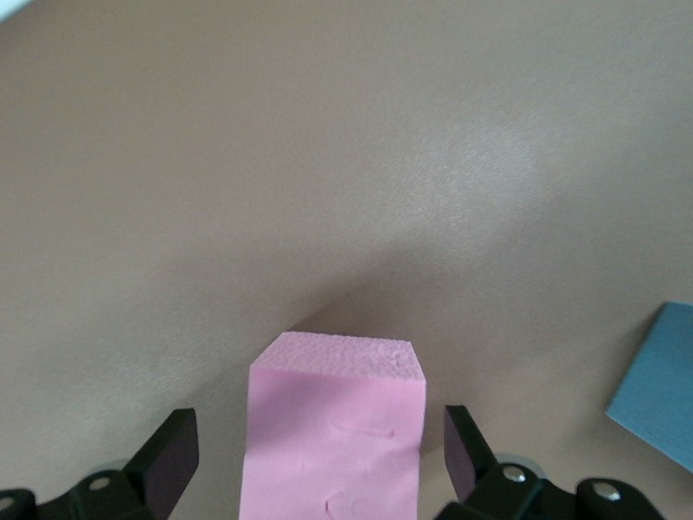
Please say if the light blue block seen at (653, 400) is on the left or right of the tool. I'd say right.
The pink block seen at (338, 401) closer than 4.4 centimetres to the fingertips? yes
